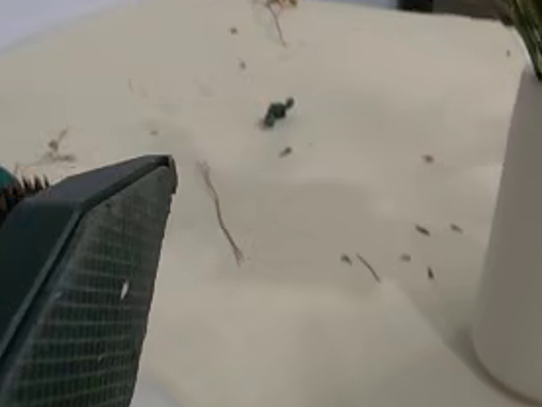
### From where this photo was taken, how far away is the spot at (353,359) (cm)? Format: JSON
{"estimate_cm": 35.0}

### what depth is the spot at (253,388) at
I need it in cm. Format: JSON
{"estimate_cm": 34.1}

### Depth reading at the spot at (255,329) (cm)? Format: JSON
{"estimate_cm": 37.4}

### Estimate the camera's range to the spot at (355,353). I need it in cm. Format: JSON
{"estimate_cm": 35.2}

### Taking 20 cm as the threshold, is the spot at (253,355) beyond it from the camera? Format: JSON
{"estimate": true}

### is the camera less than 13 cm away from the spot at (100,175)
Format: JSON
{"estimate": true}

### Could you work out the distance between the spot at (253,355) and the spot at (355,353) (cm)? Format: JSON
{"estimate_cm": 4.6}

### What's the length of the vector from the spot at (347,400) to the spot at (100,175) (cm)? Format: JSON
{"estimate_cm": 25.5}

